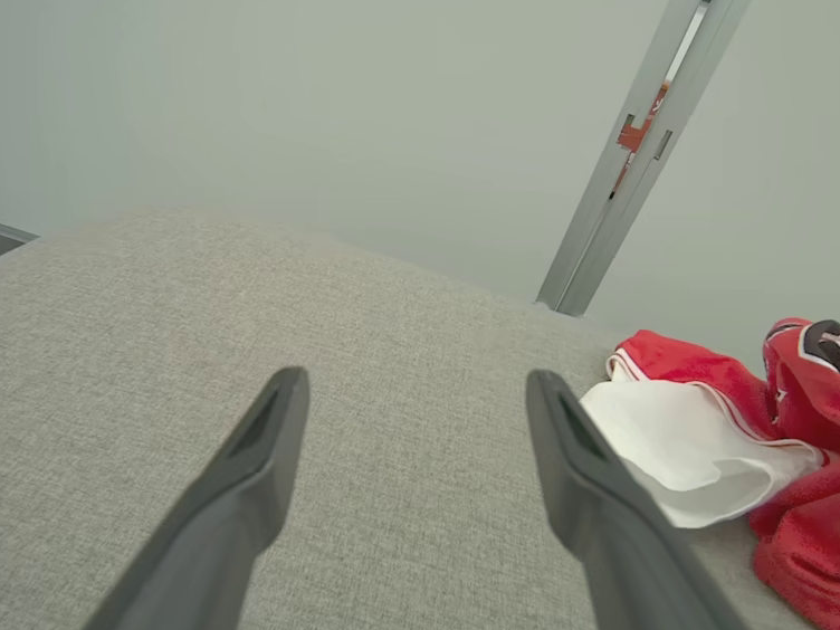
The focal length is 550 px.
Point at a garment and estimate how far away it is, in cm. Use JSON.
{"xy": [710, 470], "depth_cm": 26.6}
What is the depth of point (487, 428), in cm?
28.9
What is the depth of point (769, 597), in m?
0.242
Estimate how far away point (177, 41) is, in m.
0.687
